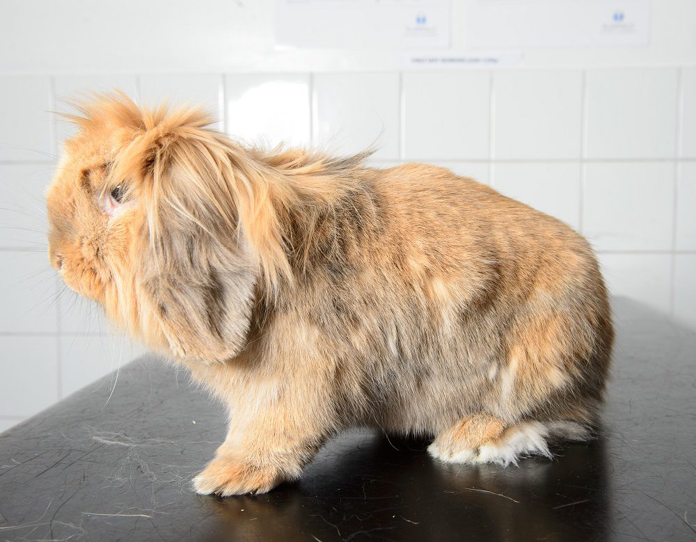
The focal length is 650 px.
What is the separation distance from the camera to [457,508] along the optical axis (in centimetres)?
70

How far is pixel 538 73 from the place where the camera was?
2.08 m

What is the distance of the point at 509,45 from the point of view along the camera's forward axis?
2.08 m

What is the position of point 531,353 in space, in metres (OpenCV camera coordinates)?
(0.23, 0.11, 0.83)

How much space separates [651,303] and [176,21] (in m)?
1.84

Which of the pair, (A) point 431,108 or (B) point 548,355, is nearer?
(B) point 548,355

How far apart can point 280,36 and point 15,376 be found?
58.8 inches

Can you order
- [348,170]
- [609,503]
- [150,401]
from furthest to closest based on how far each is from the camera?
1. [150,401]
2. [348,170]
3. [609,503]

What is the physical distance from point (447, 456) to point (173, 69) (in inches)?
68.7

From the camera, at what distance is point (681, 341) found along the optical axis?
5.32 ft

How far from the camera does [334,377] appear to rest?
75cm

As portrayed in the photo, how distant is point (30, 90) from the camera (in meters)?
2.18

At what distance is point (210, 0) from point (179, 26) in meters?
0.13

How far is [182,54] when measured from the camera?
2146 mm

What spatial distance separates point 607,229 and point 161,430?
1.67m

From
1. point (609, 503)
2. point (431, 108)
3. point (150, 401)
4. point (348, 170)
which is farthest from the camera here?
point (431, 108)

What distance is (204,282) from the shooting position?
700mm

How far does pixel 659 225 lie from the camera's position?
2137 mm

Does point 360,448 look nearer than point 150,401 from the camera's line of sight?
Yes

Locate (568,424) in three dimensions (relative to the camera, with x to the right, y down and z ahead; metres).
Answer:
(0.31, 0.22, 0.91)

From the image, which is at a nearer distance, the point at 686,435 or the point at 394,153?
the point at 686,435

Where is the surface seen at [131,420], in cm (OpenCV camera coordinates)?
(-35, 24, 104)

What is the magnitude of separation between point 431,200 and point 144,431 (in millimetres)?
556
